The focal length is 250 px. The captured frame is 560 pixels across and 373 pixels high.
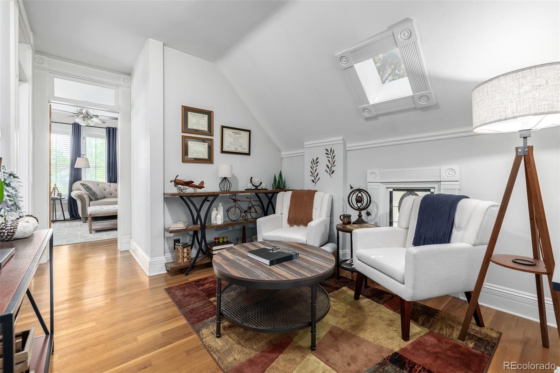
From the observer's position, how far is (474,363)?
1385mm

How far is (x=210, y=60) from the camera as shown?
3.35 m

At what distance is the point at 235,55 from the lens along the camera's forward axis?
3.12m

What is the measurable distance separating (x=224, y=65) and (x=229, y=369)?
3344 mm

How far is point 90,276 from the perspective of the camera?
2695 millimetres

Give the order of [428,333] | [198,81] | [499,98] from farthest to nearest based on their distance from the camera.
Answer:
[198,81]
[428,333]
[499,98]

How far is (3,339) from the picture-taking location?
1.75 ft

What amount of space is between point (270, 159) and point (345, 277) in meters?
2.14

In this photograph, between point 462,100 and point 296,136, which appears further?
point 296,136

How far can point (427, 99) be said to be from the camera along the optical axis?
220 cm

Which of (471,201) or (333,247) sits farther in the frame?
(333,247)

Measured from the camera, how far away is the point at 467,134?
2201 millimetres

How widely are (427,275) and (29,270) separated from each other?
1.97 metres

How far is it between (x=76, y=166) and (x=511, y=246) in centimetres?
844

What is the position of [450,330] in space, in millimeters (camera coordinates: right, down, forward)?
(1159, 981, 1683)

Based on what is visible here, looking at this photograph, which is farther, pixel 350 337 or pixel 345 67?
pixel 345 67

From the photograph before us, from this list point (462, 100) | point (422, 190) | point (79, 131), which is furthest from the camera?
point (79, 131)

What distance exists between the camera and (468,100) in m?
2.07

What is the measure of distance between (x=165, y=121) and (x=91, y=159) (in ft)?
18.3

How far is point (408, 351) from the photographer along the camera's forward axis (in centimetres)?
148

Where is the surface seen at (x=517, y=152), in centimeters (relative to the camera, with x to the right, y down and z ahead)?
(144, -21, 151)

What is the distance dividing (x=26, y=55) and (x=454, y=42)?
13.2ft

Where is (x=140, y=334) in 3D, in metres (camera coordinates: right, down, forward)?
(-0.95, 1.01, 1.69)
